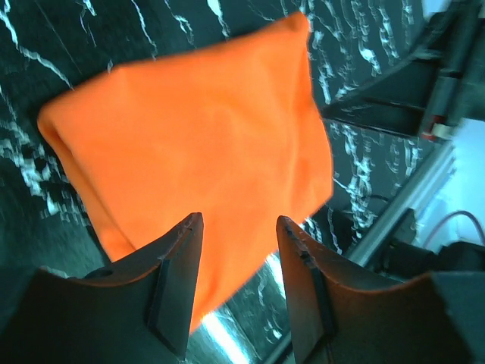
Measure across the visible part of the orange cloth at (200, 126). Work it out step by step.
True size ≈ 18.7 cm
Opposite edges: (164, 58), (269, 252)
Apparent size = √((269 - 164)² + (252 - 58)²) = 221 px
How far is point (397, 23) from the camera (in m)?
0.425
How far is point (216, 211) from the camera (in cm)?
24.2
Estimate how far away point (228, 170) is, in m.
0.242
